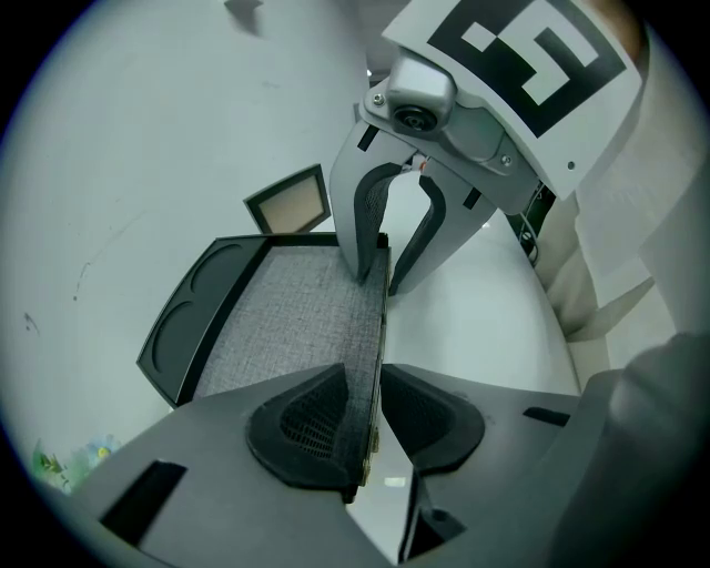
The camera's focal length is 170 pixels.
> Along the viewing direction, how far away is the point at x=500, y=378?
13.1 centimetres.
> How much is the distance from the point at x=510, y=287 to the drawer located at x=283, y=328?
Around 29.5 centimetres.
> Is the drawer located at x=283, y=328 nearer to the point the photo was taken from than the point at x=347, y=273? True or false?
true
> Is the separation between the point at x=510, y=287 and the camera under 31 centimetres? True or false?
true
